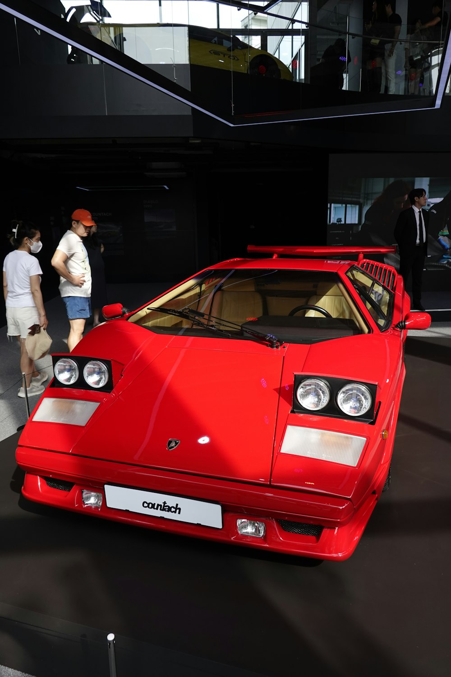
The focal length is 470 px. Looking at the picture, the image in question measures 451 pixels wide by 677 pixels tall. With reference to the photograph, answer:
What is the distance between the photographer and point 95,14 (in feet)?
16.6

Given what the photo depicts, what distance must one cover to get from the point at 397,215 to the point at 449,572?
27.0 ft

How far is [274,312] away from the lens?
298 cm

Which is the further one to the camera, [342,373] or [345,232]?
[345,232]

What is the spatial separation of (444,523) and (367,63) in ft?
23.3

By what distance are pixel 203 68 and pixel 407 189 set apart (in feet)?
15.4

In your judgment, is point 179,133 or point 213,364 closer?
point 213,364

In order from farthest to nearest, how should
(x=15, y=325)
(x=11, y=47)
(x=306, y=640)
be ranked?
(x=11, y=47) → (x=15, y=325) → (x=306, y=640)

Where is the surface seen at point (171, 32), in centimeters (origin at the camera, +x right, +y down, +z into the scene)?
(-67, -378, 587)

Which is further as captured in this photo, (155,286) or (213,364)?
(155,286)

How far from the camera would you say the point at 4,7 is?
2398 mm

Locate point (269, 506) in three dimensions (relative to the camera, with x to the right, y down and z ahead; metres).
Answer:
(0.16, 0.61, 1.73)

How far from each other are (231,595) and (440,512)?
112 cm

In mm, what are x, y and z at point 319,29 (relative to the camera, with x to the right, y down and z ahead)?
(1370, -4506, 6918)

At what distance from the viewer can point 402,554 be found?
2006 mm

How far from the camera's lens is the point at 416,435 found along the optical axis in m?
3.06

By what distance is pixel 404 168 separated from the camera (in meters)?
8.82

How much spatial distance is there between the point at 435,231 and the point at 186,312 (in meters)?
7.96

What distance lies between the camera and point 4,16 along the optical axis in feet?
19.2

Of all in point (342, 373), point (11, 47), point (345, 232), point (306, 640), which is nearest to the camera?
point (306, 640)

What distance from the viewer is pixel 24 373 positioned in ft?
11.3

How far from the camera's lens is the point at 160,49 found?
5.88 meters

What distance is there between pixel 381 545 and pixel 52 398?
5.43 feet
